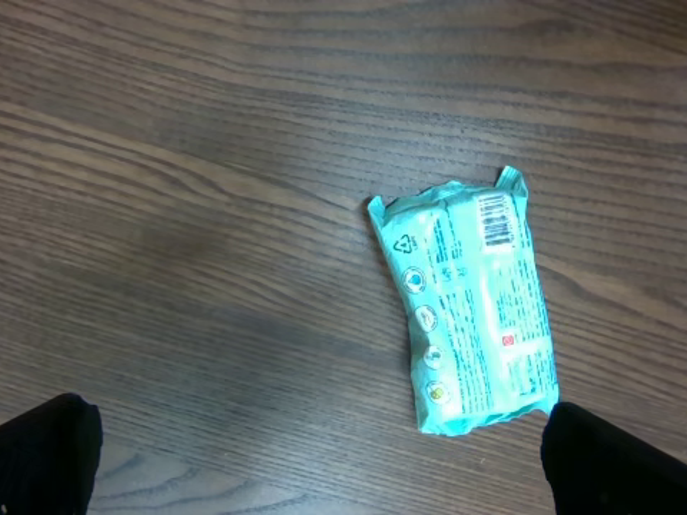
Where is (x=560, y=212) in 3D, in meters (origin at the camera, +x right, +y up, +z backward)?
(0.115, 0.024, -0.254)

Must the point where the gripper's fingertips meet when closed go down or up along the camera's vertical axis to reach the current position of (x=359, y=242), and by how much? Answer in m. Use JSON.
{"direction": "up", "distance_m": 0.042}

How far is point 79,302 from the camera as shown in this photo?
23.5cm

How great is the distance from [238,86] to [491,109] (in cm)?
13.1

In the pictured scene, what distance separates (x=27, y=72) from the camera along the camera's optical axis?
0.725 ft

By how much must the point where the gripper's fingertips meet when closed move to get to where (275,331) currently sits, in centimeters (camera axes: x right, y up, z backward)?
(-3.0, -0.5, -15.2)

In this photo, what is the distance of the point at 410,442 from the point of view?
0.260 metres

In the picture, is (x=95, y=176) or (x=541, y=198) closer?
(x=95, y=176)

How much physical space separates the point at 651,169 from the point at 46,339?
0.335 meters

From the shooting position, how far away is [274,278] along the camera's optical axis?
0.243 meters

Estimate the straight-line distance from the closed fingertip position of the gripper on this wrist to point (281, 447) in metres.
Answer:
0.176

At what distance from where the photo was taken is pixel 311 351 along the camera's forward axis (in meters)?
0.249

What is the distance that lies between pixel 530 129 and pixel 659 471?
0.211 meters

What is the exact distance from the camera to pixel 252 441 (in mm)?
252

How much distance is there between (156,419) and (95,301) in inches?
2.84

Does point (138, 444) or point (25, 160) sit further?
point (138, 444)

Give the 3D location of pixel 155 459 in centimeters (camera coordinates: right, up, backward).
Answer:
(-10.3, -11.1, -24.8)

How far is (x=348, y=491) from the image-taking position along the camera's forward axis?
260 millimetres

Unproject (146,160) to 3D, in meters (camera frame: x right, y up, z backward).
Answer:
(-0.100, 0.049, -0.231)

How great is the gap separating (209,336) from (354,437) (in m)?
0.097

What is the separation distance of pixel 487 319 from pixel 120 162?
20.0 centimetres

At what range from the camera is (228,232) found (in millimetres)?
239

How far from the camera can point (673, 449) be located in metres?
0.276

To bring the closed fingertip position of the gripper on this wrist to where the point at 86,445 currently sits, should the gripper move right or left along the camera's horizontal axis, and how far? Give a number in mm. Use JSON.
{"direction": "left", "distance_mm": 46}
